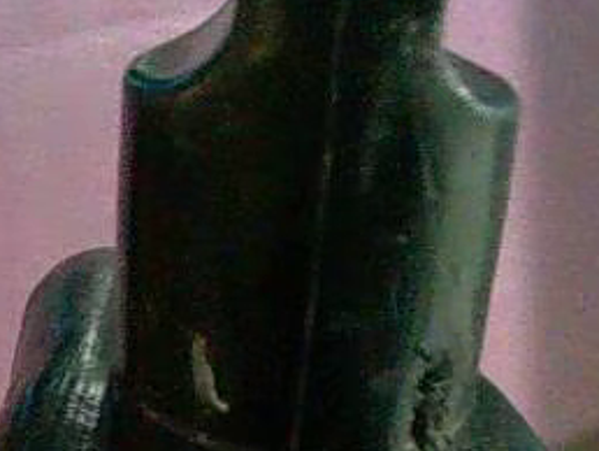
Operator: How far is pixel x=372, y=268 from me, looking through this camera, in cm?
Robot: 5.5 cm
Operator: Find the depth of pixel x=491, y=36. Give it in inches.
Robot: 17.9 in
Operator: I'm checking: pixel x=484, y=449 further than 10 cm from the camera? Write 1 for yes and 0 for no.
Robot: 0
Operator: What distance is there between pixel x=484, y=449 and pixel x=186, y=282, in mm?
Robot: 26 mm
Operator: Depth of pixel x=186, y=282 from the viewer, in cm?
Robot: 5.5 cm
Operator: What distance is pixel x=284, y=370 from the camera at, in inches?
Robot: 2.2 in
